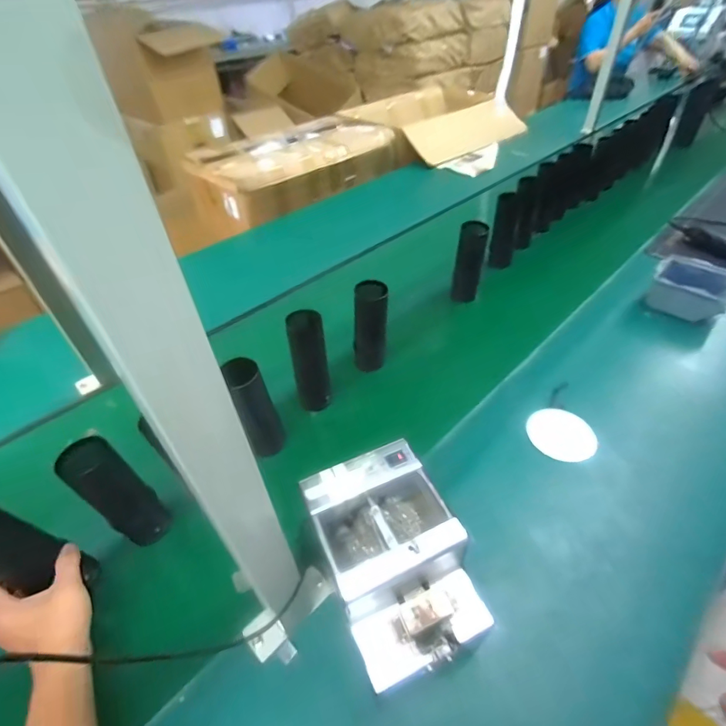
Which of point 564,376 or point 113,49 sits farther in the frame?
point 113,49

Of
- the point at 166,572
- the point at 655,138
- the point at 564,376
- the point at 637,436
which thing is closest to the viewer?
the point at 166,572

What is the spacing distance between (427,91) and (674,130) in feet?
3.683

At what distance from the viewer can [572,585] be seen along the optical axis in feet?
1.583

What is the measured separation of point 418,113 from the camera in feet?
7.034

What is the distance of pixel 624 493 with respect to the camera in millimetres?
573

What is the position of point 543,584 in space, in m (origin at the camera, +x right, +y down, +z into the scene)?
(0.211, 0.259, 0.485)

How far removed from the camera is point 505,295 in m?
1.051

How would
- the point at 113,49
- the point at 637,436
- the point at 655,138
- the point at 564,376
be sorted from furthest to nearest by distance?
the point at 113,49
the point at 655,138
the point at 564,376
the point at 637,436

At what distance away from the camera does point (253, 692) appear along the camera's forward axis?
0.413 metres

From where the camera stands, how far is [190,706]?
0.406 meters

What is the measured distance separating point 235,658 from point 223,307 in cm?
83.2

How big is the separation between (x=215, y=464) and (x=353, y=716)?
0.362 metres

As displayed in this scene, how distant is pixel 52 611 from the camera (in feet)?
1.340

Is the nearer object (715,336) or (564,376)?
(564,376)

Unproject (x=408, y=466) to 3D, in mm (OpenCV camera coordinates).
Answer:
(47, 107, 426)

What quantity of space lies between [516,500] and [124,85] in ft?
8.890

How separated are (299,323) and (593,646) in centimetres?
52.9

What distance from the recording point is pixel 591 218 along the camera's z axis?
1.294m

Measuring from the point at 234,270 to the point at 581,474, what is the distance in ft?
3.048

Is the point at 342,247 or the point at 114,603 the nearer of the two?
the point at 114,603

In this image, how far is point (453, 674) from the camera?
446 mm

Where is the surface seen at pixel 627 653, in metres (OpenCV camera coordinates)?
(0.284, 0.313, 0.445)
